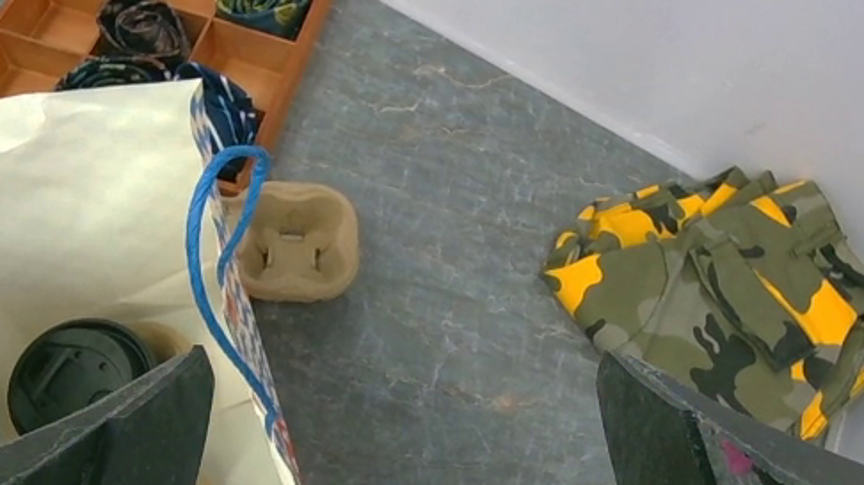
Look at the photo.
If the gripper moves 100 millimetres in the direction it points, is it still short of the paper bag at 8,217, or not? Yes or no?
yes
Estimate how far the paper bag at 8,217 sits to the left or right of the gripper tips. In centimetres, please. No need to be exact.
left by 22 centimetres
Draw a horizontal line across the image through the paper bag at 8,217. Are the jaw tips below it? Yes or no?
yes
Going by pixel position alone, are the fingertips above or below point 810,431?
above
